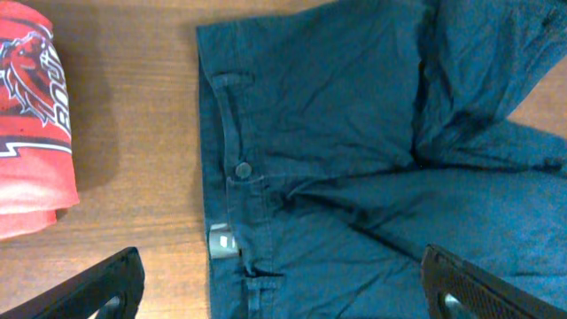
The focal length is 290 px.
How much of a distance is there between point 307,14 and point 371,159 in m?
0.182

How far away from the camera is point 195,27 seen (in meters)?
0.337

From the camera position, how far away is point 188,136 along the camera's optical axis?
316 millimetres

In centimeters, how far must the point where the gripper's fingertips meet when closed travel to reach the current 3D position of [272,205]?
20.5

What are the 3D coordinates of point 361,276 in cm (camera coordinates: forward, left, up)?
(30.2, -8.1, -12.2)

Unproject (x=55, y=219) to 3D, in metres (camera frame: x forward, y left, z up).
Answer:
(0.285, 0.229, -0.059)

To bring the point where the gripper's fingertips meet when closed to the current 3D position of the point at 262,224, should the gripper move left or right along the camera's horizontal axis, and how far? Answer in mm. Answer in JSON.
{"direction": "left", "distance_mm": 21}

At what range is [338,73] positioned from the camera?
1.060 ft

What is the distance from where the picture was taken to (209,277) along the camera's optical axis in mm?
293

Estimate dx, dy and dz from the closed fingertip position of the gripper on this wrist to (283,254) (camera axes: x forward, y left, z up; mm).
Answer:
(197, 0, -62)

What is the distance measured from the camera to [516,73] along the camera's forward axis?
1.047 feet

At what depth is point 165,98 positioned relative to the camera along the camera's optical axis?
1.048 feet

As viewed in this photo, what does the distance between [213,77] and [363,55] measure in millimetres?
170

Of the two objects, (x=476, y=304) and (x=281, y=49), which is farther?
(x=281, y=49)

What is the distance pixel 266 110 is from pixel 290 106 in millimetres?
27

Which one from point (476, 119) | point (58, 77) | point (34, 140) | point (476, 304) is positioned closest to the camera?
point (476, 304)

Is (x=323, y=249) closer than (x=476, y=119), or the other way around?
(x=323, y=249)

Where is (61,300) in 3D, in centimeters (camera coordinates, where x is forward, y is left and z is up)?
(6.2, 4.9, -3.1)

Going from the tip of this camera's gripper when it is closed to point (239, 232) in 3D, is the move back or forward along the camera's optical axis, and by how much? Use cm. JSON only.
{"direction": "forward", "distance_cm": 19.5}

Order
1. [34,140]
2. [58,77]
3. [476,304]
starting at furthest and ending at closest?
[58,77] → [34,140] → [476,304]

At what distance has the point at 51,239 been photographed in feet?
0.932

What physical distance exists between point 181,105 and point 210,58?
6.2cm

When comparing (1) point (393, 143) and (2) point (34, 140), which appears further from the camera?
(1) point (393, 143)

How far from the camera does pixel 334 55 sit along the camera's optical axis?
1.068ft

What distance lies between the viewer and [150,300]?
28.5 cm

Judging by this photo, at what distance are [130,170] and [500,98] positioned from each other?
0.415 m

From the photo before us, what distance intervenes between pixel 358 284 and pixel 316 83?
8.73 inches
